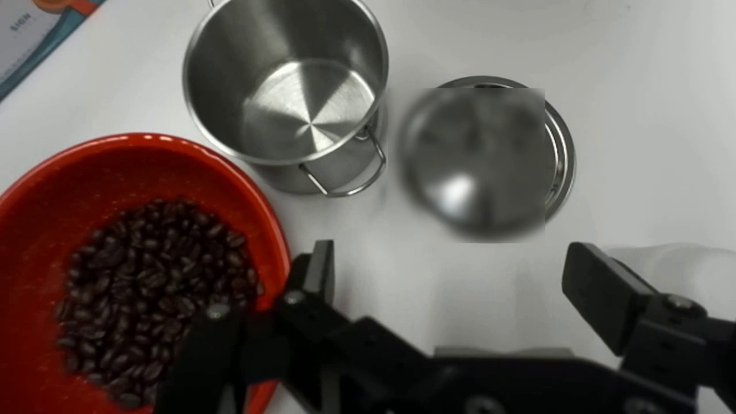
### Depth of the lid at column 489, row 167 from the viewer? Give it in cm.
24.3

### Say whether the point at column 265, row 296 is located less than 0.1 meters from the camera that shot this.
no

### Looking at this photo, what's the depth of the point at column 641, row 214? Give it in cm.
23.2

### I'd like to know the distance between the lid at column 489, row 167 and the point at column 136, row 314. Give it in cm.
20.8

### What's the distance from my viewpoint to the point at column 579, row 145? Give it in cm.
24.4

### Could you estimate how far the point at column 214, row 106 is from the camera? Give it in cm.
21.2

